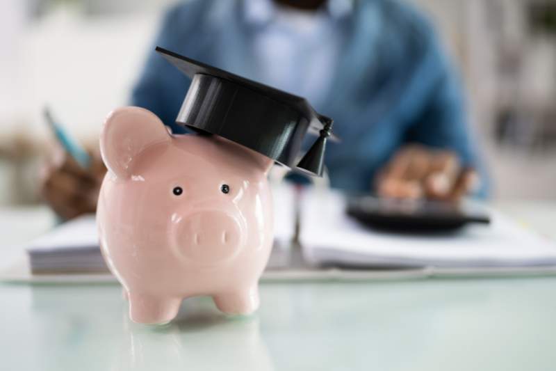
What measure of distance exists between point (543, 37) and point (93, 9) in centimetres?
185

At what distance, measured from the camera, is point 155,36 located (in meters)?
1.50

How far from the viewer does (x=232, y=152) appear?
354mm

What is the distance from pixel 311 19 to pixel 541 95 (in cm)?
120

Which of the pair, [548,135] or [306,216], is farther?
[548,135]

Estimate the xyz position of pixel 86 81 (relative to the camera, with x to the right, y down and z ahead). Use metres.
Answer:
(-0.79, -0.43, 2.18)

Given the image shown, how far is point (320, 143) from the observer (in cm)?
34

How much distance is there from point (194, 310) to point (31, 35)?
2.15 meters

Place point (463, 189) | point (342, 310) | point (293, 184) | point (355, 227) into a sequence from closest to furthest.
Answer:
point (342, 310) → point (355, 227) → point (463, 189) → point (293, 184)

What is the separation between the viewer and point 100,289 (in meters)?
0.47

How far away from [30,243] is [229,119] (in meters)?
0.29

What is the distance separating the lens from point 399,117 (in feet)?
4.53

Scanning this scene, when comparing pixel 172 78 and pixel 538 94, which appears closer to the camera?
pixel 172 78

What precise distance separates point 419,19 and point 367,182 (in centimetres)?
47

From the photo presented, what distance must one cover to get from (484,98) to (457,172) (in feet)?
4.49

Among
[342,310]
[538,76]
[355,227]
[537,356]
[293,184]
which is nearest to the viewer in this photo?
[537,356]

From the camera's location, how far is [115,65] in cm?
217

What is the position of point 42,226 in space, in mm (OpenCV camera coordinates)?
(-350, 61, 782)

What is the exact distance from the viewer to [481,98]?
2.13 meters

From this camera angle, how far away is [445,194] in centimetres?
84

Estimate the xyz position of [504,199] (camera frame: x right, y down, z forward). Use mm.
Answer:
(959, 59, 2232)

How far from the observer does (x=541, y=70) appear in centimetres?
213

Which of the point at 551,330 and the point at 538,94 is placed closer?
the point at 551,330
